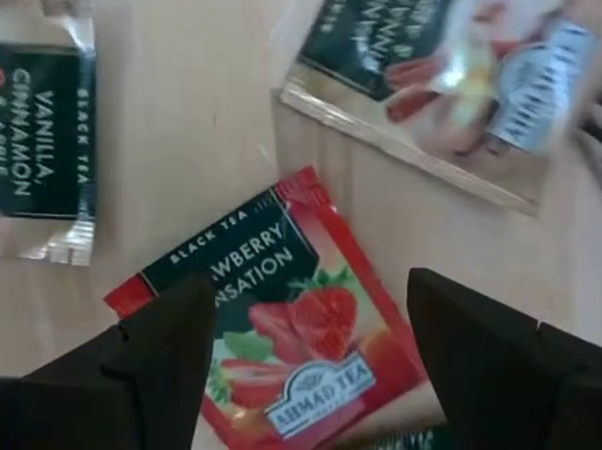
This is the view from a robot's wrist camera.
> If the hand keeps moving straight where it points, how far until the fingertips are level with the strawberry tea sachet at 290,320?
Roughly 1.0 cm
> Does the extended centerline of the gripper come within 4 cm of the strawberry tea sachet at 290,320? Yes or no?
Yes
